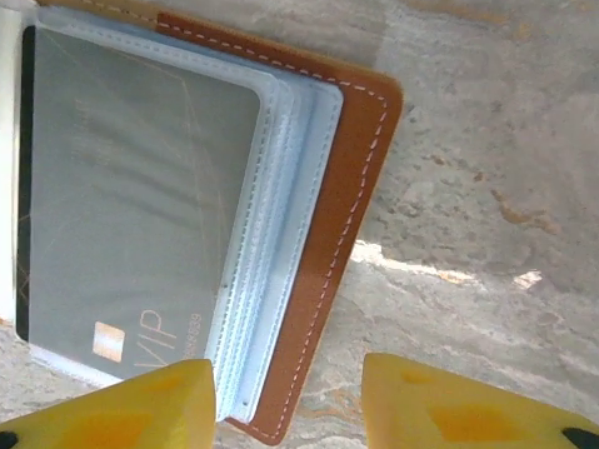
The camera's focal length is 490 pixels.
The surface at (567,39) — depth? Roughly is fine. As far as I can tell, the surface at (567,39) is 94 mm from the camera.
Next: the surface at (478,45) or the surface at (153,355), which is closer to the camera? From the camera's viewpoint, the closer of the surface at (478,45) and the surface at (153,355) is the surface at (478,45).
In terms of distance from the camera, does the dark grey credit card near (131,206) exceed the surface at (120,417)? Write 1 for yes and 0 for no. 1
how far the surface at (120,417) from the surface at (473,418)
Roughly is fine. The real-world distance between the surface at (120,417) and the surface at (473,418) is approximately 52 mm.
